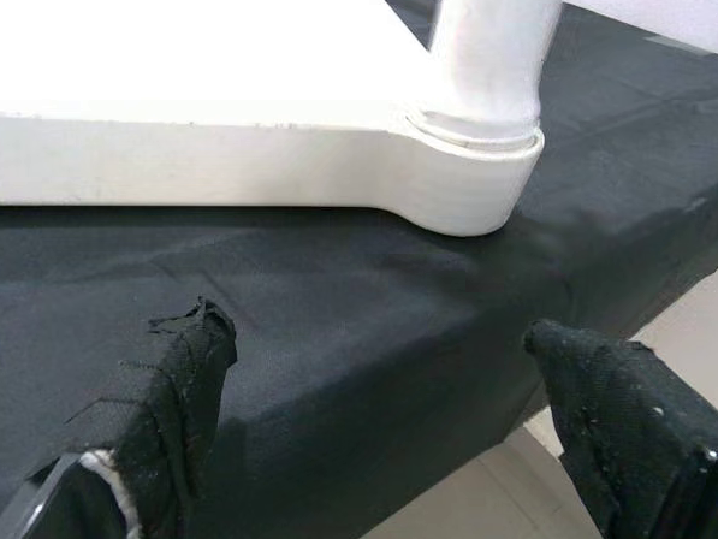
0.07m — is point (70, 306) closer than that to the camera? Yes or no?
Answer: No.
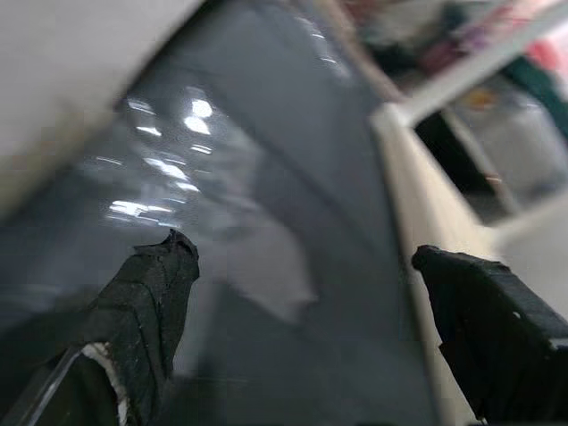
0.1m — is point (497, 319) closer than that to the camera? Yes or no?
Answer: Yes.
